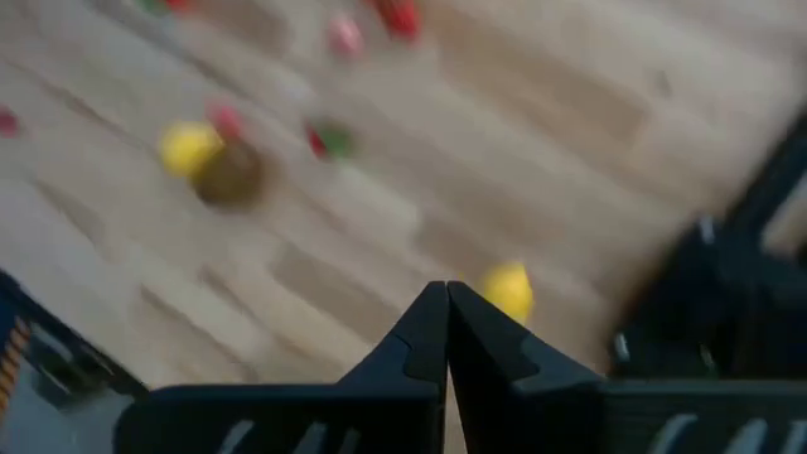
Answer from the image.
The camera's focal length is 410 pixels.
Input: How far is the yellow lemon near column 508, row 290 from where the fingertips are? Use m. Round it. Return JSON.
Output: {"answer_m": 0.23}
